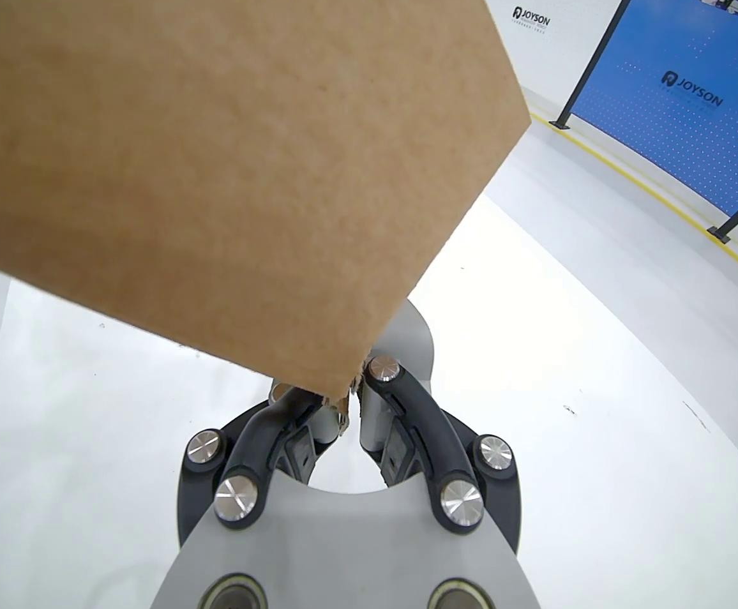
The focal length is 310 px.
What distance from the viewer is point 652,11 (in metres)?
1.689

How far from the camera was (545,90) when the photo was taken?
8.015ft

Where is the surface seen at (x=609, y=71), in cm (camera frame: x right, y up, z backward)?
(168.8, 162.8, -202.1)

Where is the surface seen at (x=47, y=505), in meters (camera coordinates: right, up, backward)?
(-0.215, -0.135, -0.185)

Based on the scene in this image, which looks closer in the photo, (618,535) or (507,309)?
(618,535)

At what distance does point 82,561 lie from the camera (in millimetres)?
172

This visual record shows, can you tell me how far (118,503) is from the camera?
19.4cm

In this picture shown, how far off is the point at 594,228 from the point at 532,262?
1.610m

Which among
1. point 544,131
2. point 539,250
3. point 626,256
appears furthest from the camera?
point 544,131

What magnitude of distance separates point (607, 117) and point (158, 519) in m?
3.080

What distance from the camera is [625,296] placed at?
1.345 metres

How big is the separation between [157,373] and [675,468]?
45.8cm

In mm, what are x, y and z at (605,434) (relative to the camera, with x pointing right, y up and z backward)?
(209, -118, -270)

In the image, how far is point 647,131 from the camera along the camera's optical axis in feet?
6.430

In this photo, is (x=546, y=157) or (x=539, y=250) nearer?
(x=539, y=250)

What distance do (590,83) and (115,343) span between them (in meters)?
3.123

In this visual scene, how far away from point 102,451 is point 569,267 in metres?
1.648

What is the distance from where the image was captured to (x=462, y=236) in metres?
0.402

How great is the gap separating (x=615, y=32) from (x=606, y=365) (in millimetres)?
2864

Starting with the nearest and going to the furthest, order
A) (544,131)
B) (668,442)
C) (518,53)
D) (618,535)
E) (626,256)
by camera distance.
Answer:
1. (618,535)
2. (668,442)
3. (626,256)
4. (544,131)
5. (518,53)

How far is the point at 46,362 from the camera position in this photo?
9.30 inches

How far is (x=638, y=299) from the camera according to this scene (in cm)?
134.6

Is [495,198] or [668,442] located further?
[495,198]
